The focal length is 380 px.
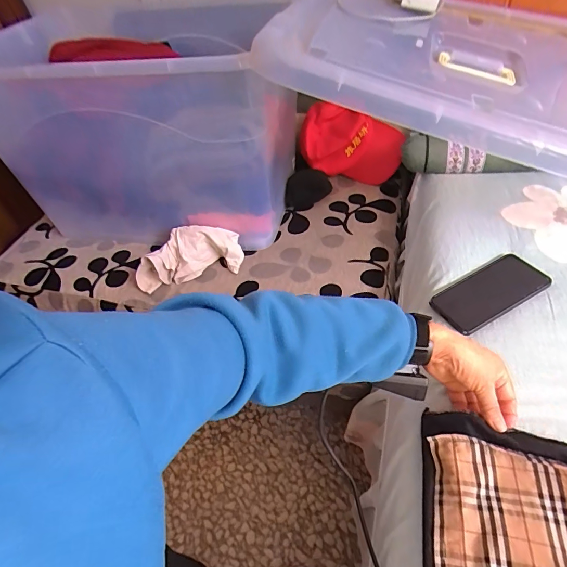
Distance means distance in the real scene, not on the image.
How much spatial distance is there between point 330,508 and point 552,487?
574mm

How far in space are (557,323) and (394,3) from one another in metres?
0.617

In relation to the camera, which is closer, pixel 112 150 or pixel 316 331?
pixel 316 331

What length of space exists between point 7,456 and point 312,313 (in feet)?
0.886

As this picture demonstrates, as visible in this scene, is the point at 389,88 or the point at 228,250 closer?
the point at 389,88

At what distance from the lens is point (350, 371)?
39.2 centimetres

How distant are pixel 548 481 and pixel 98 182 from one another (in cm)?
89.5

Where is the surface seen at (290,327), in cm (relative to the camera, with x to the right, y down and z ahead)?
(0.7, 4.3, 37.1)

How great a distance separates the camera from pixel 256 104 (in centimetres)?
74.3

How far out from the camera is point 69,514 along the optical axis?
0.173 metres

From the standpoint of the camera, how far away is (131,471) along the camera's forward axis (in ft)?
0.640

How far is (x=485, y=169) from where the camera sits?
0.774 metres

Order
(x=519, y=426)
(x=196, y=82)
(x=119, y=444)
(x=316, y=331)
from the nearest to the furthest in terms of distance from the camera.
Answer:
(x=119, y=444)
(x=316, y=331)
(x=519, y=426)
(x=196, y=82)

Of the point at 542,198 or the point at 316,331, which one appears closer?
the point at 316,331

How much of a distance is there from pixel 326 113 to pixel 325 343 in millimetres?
717

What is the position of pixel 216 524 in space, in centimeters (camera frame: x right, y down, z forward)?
(-15.1, 54.3, 85.5)

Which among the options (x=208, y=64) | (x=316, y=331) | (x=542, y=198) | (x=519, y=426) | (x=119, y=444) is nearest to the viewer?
(x=119, y=444)

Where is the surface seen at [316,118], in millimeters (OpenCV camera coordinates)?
(83, -416, 959)

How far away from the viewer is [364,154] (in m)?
0.957

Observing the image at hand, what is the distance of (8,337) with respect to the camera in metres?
0.179

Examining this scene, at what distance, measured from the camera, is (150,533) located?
205mm

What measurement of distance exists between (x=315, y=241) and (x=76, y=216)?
1.843ft

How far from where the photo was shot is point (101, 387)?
7.46 inches
